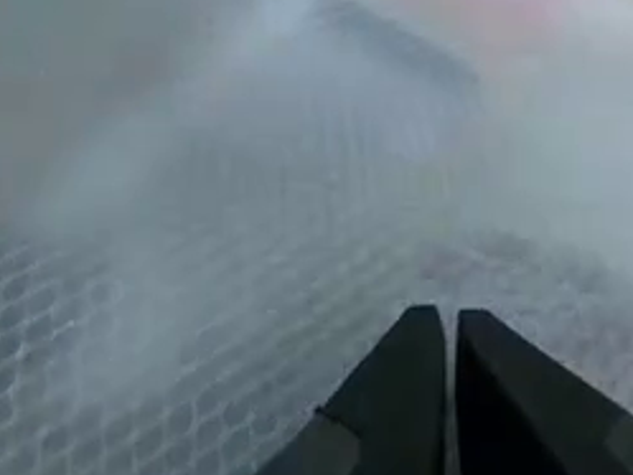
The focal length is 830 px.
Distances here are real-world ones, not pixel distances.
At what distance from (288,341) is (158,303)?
0.87 inches

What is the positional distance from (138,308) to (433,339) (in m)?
0.060

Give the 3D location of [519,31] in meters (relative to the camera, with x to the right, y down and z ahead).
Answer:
(0.048, -0.049, 0.190)

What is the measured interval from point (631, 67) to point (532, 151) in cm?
4.5

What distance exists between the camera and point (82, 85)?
6.25 inches

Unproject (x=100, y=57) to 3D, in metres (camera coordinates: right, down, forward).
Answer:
(-0.042, -0.035, 0.162)

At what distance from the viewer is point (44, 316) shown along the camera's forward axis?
134 mm

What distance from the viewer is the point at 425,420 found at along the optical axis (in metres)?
0.073

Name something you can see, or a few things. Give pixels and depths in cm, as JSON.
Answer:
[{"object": "pouch", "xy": [326, 186], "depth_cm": 15.6}]

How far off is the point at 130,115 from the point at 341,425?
0.099 m

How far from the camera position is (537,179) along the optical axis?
16.8 centimetres

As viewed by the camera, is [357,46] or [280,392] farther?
[357,46]

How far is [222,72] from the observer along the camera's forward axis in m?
0.163

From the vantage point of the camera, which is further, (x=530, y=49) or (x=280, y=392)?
(x=530, y=49)

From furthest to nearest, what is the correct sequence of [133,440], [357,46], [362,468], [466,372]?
[357,46] > [133,440] > [466,372] > [362,468]

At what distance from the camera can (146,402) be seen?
130 millimetres

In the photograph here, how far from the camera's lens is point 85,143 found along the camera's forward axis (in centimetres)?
15.1

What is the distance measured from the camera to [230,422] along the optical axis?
5.11 inches
